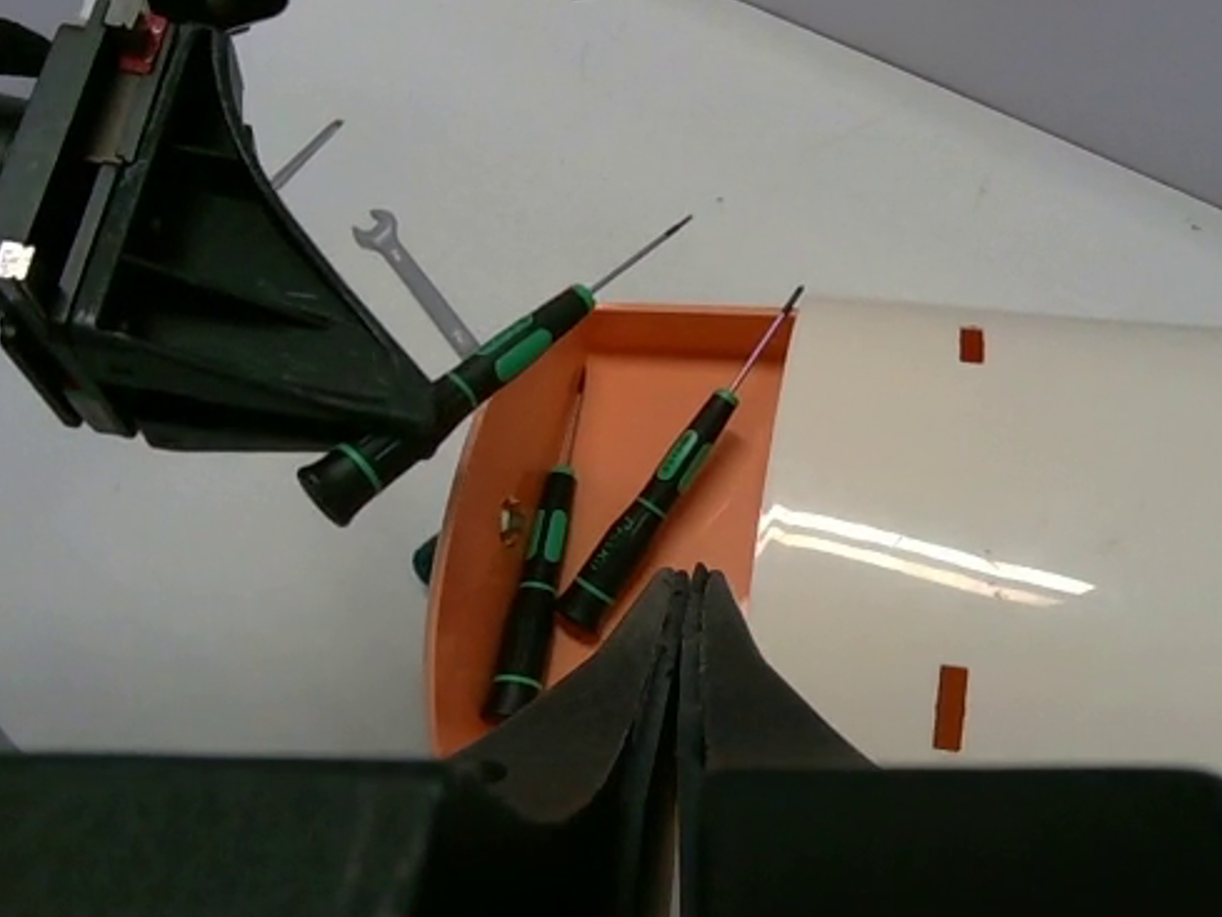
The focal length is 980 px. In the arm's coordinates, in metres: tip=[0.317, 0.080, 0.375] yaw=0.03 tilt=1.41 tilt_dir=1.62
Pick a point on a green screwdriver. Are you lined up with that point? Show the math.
Green screwdriver: at (528, 625)
Spot straight below the gripper: (805, 897)
Gap right in the picture ≈ -0.083 m
Gap up in the picture ≈ 0.065 m
Picture right, in the arm's axes = (cos(yaw), sin(yaw)) = (cos(0.03), sin(0.03)) = (1.000, 0.030)
Picture up, in the arm's axes = (-sin(yaw), cos(yaw)) = (-0.030, 1.000)
Move = gap right × picture right + gap up × picture up = -0.083 × (1.000, 0.030) + 0.065 × (-0.030, 1.000) = (-0.085, 0.063) m
New position = tip + move = (0.317, 0.080) + (-0.085, 0.063) = (0.232, 0.143) m
Distance to move = √((-0.085)² + 0.063²) = 0.106 m
Lined up (within 0.02 m)? 0.106 ≥ 0.02, so no
